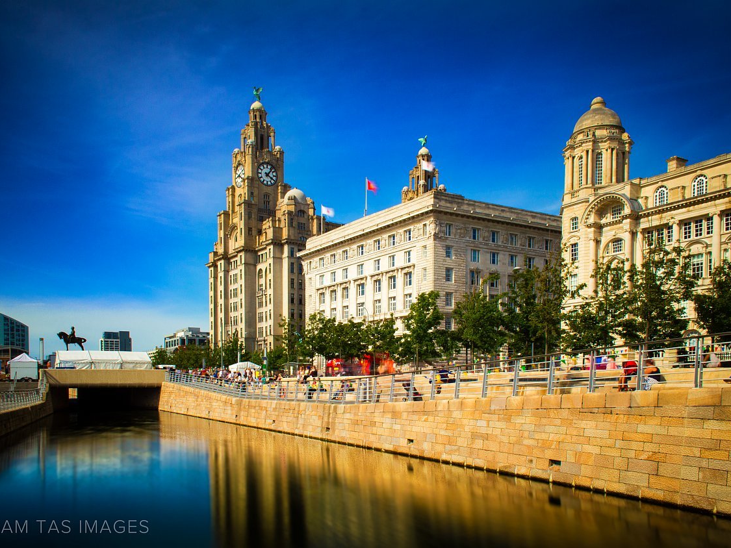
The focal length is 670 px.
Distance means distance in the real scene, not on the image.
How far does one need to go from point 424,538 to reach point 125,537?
7.53 m

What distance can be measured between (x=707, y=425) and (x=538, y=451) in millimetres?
5535

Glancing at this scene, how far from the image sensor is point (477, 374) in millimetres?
45790

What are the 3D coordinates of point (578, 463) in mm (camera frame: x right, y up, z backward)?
(5919, -5267, -18694)

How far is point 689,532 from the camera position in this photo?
14.8m

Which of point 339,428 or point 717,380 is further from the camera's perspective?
point 339,428

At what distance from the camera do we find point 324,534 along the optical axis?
1682 centimetres

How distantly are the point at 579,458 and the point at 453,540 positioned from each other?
504cm

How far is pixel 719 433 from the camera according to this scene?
15.2 m

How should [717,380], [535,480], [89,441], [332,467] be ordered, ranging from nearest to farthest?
1. [717,380]
2. [535,480]
3. [332,467]
4. [89,441]

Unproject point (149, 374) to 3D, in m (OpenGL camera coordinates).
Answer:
(-20.49, -9.61, -62.90)

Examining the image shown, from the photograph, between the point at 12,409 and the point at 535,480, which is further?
the point at 12,409

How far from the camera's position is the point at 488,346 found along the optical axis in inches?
2166

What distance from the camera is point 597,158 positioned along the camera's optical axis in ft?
253

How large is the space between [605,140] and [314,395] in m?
54.0

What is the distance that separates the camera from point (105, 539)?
16.6m

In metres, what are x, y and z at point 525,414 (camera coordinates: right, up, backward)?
(4.91, -4.31, -20.55)

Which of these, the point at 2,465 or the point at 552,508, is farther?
the point at 2,465

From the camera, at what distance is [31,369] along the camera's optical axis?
69918mm

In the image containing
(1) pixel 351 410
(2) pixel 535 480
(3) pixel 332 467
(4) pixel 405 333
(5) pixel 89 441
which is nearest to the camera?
(2) pixel 535 480

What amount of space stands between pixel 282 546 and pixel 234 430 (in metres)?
27.1

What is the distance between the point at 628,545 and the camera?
1463 cm

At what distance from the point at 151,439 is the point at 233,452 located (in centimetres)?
865
